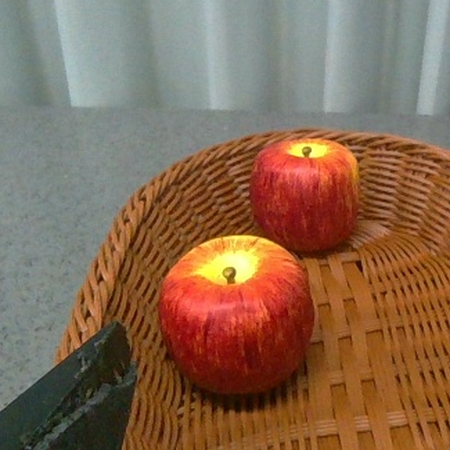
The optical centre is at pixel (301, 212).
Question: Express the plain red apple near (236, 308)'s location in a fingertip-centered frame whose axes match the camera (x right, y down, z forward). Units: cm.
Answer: (-3.7, 1.9, 13.1)

